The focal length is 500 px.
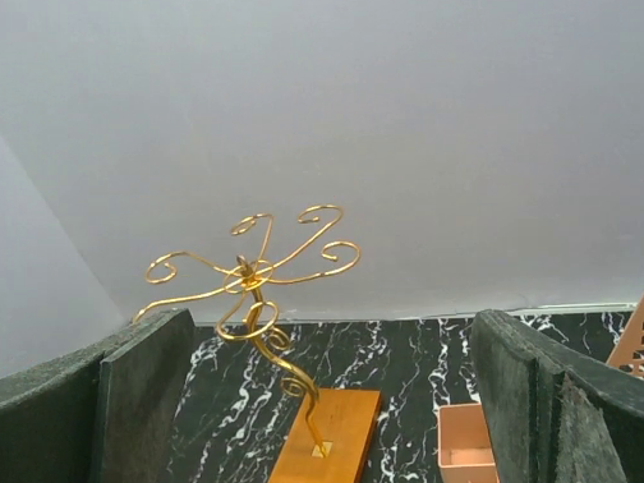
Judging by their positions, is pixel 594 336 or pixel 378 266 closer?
pixel 594 336

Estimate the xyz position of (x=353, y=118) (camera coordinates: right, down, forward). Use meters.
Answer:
(0.048, -0.183, 0.755)

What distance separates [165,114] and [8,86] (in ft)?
0.95

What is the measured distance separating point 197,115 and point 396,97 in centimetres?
32.5

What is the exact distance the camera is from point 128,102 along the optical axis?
2.795ft

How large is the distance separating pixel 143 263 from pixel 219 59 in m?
0.48

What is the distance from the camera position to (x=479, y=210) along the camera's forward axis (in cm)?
77.7

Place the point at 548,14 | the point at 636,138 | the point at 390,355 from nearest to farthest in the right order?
the point at 548,14 < the point at 636,138 < the point at 390,355

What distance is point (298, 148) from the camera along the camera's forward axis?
2.659 ft

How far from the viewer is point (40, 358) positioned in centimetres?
98.9

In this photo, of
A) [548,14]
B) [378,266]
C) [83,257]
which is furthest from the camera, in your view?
[83,257]

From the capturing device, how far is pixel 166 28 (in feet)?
2.50

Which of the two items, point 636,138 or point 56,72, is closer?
point 636,138

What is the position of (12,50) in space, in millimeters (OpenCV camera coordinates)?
(-501, -309, 856)

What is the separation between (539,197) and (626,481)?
738mm

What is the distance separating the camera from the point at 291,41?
0.72 meters

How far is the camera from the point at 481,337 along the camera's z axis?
0.441 feet

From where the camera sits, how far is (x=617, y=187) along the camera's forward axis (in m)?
0.69

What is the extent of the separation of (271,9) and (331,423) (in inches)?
23.04

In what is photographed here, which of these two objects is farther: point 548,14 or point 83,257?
point 83,257

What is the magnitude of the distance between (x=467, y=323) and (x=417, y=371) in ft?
0.43

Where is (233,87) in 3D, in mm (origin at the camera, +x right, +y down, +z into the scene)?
(-134, -234, 784)

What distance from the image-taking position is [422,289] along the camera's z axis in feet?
2.92
